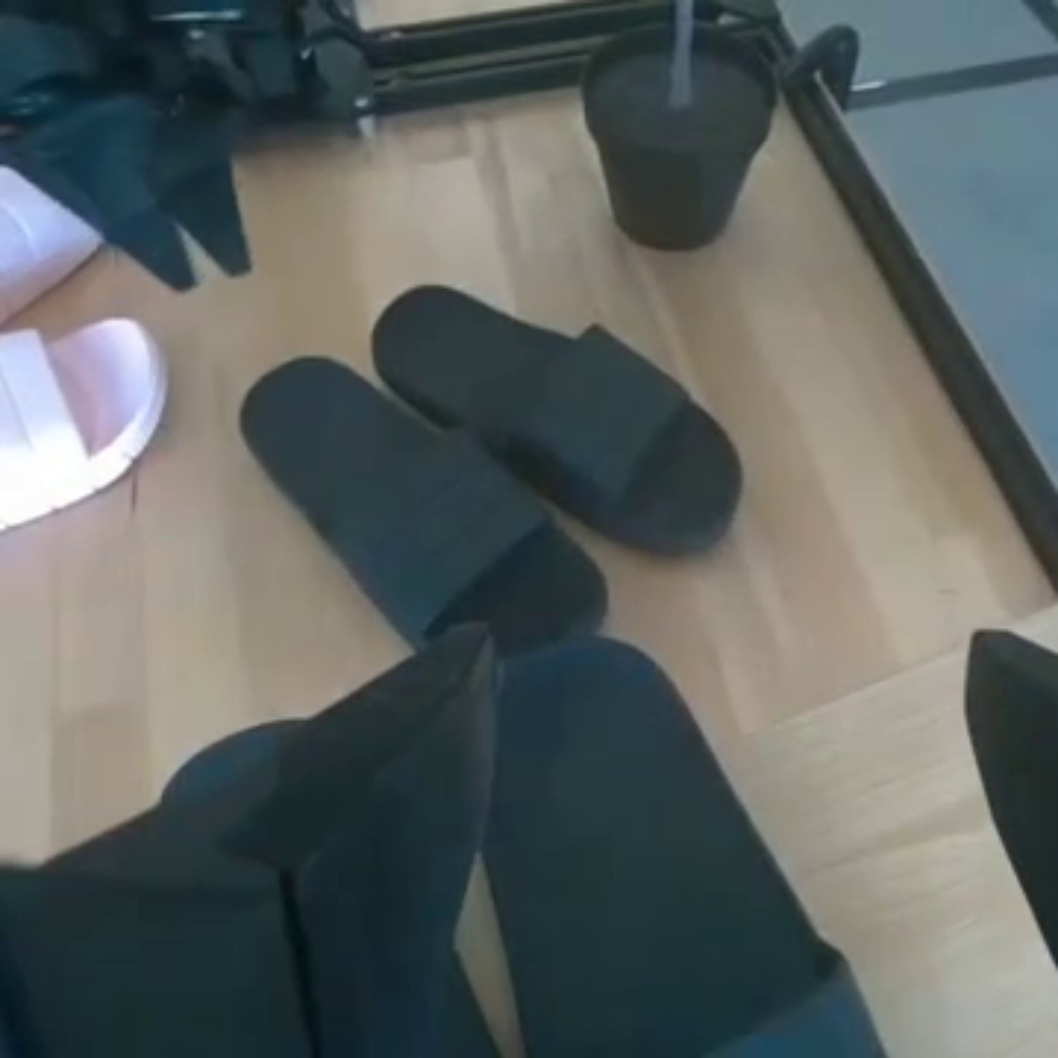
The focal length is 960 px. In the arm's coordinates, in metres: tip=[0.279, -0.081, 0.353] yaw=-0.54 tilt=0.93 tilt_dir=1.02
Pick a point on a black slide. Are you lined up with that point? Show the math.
Black slide: at (592, 424)
Going straight down, the gripper lands at: (683, 954)
Error right in the picture ~ -0.042 m
Error up in the picture ~ 0.277 m
Picture right, in the arm's axes = (cos(yaw), sin(yaw)) = (cos(-0.54), sin(-0.54)) = (0.858, -0.514)
Picture up, in the arm's axes = (-sin(yaw), cos(yaw)) = (0.514, 0.858)
Move = error right * picture right + error up * picture up = -0.042 * (0.858, -0.514) + 0.277 * (0.514, 0.858) = (0.106, 0.259) m
Goal = tip + move = (0.279, -0.081) + (0.106, 0.259) = (0.385, 0.178) m
Distance to move = sqrt(0.106**2 + 0.259**2) = 0.280 m
Lined up (within 0.02 m)? 0.280 >= 0.02, so no
